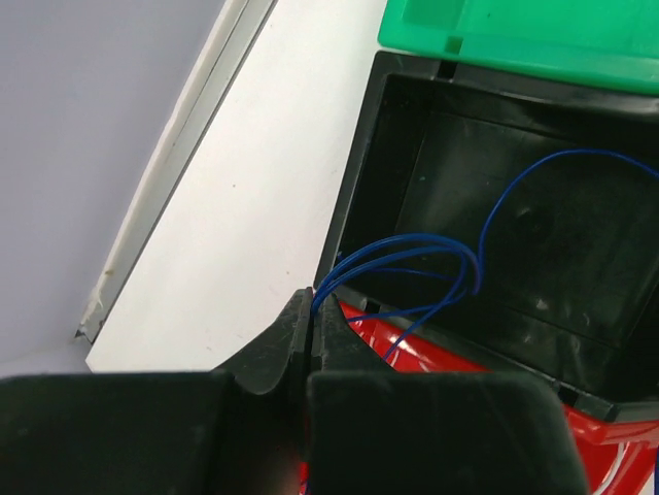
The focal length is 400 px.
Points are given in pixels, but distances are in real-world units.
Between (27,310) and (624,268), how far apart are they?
503 mm

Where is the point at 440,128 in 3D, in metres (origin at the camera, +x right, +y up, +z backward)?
(0.065, 0.075, -0.242)

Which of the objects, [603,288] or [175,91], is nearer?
[603,288]

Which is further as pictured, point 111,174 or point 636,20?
point 111,174

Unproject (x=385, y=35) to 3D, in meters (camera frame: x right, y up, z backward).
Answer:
(0.023, 0.095, -0.175)

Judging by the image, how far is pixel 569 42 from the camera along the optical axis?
205 mm

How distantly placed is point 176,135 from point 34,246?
0.520ft

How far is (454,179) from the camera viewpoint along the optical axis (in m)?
0.24

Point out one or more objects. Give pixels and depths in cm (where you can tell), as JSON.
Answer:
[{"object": "thin dark blue cable", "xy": [437, 249]}, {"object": "black bin", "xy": [535, 259], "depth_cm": 22.7}]

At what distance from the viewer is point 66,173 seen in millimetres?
323

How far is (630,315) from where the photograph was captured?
21.1cm

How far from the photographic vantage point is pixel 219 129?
0.33 metres

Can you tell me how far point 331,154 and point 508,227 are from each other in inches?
5.00

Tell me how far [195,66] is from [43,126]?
12.3 cm

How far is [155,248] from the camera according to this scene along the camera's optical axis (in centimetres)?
38.0

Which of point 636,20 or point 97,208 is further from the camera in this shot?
point 97,208

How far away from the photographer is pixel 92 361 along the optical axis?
455 mm

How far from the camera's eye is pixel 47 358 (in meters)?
0.46
